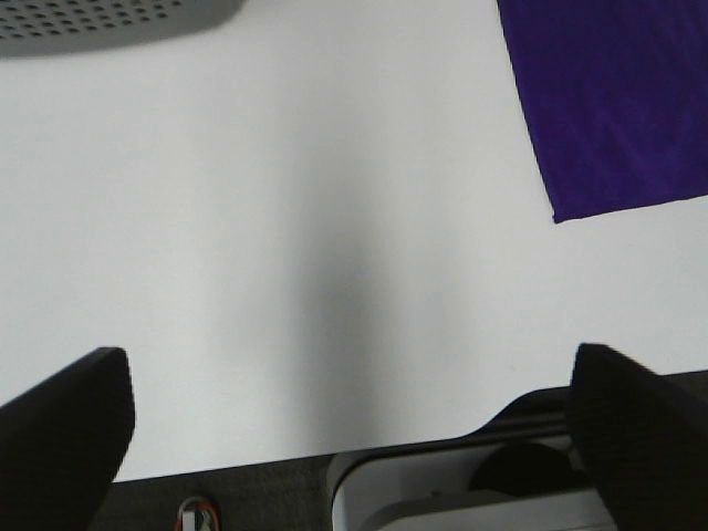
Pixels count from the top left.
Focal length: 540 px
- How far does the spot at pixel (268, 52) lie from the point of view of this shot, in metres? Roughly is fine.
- about 0.38 m
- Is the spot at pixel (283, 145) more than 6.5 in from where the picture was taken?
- yes
